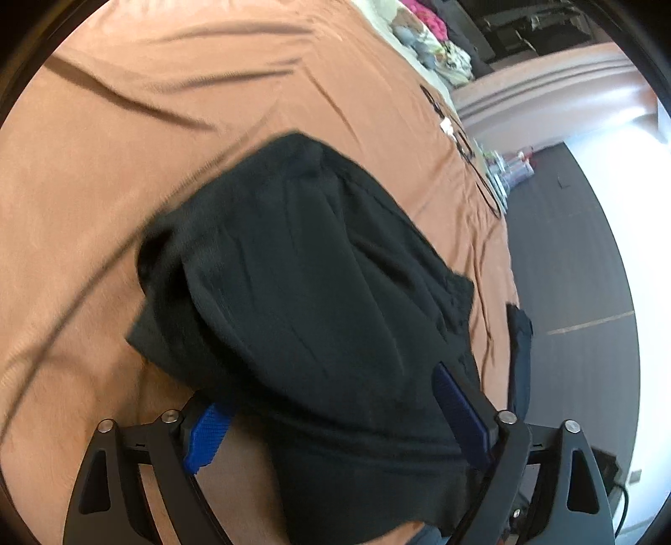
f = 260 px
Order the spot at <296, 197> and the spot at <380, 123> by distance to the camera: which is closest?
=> The spot at <296, 197>, by the look of it.
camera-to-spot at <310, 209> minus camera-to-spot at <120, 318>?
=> It's 58 mm deeper.
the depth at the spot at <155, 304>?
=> Its depth is about 81 mm.
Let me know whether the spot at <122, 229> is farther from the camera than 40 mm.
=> Yes
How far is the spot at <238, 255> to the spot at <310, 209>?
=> Best guess: 48 mm.
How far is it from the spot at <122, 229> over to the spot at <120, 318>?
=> I'd say 37 mm.
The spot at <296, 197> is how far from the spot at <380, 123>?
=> They're about 219 mm apart.
